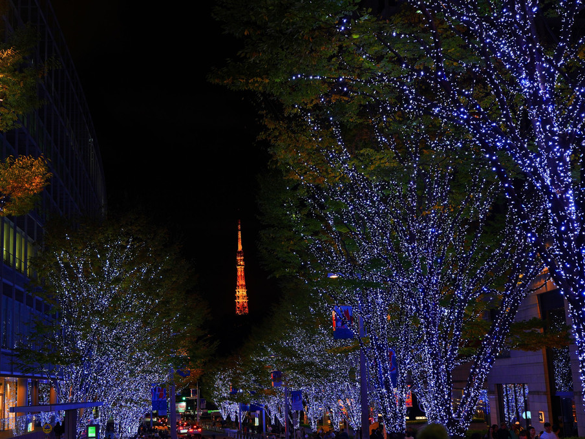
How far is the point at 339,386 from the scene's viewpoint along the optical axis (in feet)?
122

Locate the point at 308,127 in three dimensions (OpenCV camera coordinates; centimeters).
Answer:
(35, -207, 1481)

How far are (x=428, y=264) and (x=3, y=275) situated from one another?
793 inches

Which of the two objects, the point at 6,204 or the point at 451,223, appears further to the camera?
the point at 451,223

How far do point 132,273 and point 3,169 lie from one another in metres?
13.7

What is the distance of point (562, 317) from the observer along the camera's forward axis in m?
25.6

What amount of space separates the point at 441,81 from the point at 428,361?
8.64 m

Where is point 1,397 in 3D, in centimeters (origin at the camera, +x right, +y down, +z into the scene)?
(-1296, 795, 2943)

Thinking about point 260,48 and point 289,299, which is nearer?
point 260,48

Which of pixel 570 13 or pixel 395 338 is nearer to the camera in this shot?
pixel 570 13

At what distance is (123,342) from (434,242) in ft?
56.1

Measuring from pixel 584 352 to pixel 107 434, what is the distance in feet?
143

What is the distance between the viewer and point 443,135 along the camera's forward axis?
46.0 feet

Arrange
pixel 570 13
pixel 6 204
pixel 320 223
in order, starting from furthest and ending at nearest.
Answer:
pixel 320 223 → pixel 6 204 → pixel 570 13

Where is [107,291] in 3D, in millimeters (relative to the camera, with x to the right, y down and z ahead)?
(-7127, 2791, 25419)

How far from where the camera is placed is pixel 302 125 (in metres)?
15.0

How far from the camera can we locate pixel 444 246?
15549 millimetres

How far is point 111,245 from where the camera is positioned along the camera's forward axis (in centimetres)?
2579

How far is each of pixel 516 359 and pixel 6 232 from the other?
23.9 m

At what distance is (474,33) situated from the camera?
9.22m

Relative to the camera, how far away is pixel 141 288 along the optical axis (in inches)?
1044

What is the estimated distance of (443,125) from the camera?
43.1 feet

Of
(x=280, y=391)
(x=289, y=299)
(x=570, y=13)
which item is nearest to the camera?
(x=570, y=13)
